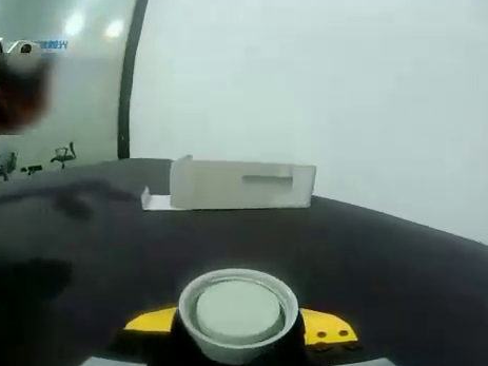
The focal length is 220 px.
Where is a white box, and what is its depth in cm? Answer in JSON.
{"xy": [242, 185], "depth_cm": 29.5}
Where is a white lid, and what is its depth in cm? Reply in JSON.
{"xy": [239, 311], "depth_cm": 10.4}
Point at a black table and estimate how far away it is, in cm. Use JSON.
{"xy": [412, 272], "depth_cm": 16.8}
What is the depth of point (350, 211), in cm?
34.1
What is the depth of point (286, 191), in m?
0.32
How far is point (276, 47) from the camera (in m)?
0.40
